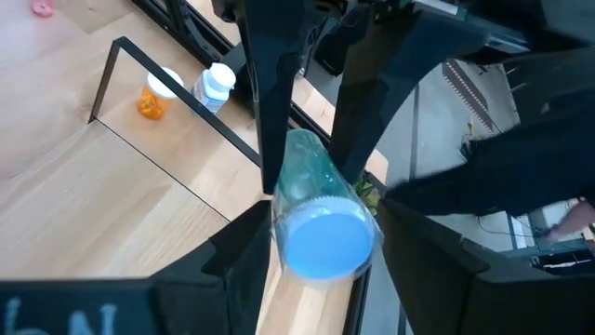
Judged by actual dimensions rather than image size, the smaller of the light blue cap at [329, 231] and the white bottle cap at [219, 73] is the light blue cap.
The white bottle cap at [219, 73], compared to the light blue cap at [329, 231], appears on the left side in the image.
Camera depth of the white bottle cap at [219, 73] relative to the light blue cap at [329, 231]: farther.
